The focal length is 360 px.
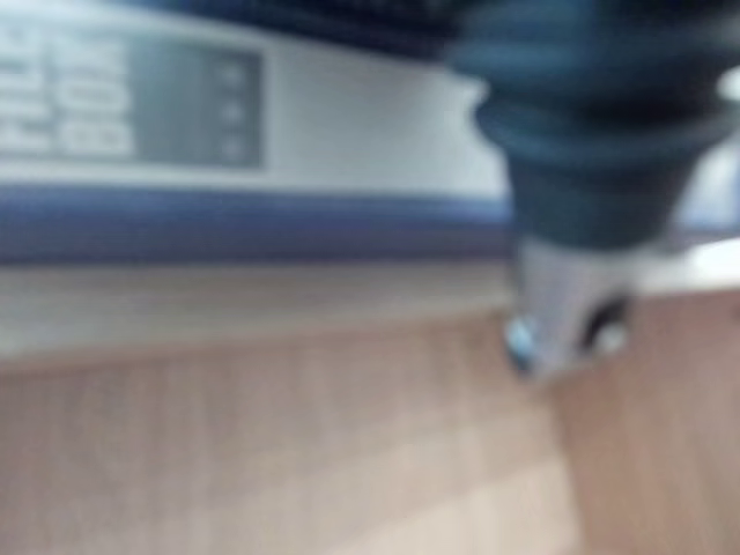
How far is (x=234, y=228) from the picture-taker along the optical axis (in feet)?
0.451

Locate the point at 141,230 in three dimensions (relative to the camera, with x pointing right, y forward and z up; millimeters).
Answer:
(-83, 128, 24)

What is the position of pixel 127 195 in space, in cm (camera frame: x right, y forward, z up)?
(-8.3, 12.1, 3.4)

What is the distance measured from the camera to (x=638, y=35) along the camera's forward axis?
0.079 metres

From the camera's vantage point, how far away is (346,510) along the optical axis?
14.22 inches

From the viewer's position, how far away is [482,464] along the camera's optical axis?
1.452ft

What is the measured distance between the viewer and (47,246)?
4.87 inches

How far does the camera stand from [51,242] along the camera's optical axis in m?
0.122

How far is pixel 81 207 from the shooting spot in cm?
11.6

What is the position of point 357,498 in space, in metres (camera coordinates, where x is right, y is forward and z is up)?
(-0.020, 0.368, -0.204)

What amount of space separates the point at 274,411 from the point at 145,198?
267mm

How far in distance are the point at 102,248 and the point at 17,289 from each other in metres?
0.031

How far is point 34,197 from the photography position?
0.111 metres

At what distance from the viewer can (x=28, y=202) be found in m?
0.111
